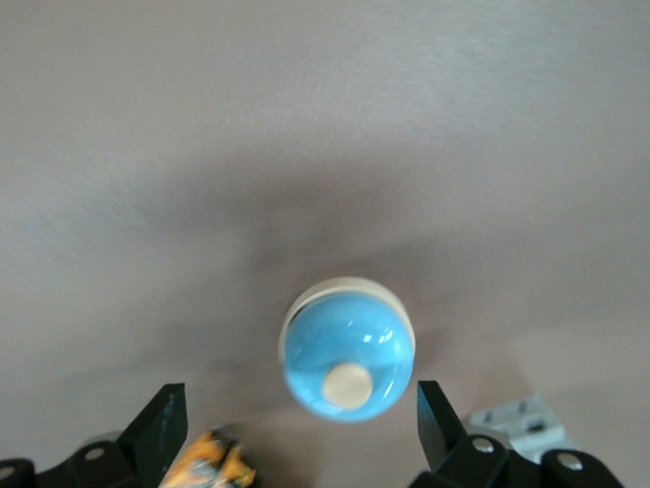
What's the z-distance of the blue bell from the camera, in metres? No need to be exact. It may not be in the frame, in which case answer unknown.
About 0.16 metres.
